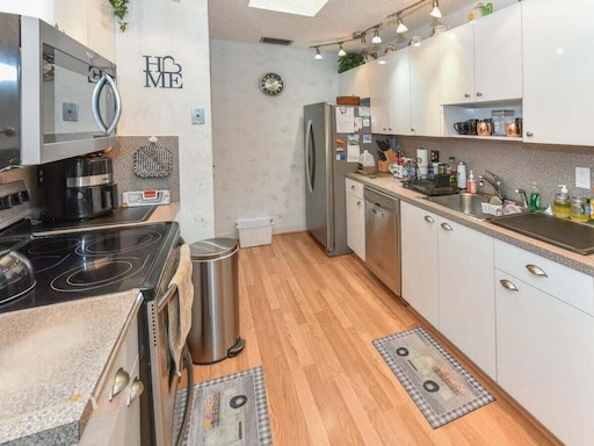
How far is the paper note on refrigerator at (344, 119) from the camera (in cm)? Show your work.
Opposite edges: (345, 106), (345, 133)
Real span ≈ 29.7 cm
Apparent span = 133 − 106 = 27 px
Focal length ≈ 370 px
Distance = focal length × real span / apparent span = 370 × 29.7 / 27 = 407.0 cm
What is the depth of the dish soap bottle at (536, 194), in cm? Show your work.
Opposite edges: (534, 181), (535, 211)
Real span ≈ 18.1 cm
Apparent span = √((535 − 534)² + (211 − 181)²) = 30 px
Distance = focal length × real span / apparent span = 370 × 18.1 / 30 = 223.2 cm
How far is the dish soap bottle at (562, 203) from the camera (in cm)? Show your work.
Opposite edges: (562, 184), (562, 218)
Real span ≈ 18.5 cm
Apparent span = 218 − 184 = 34 px
Distance = focal length × real span / apparent span = 370 × 18.5 / 34 = 201.3 cm
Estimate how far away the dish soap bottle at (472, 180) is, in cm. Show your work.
Opposite edges: (471, 170), (471, 193)
Real span ≈ 17.9 cm
Apparent span = 193 − 170 = 23 px
Distance = focal length × real span / apparent span = 370 × 17.9 / 23 = 288.0 cm
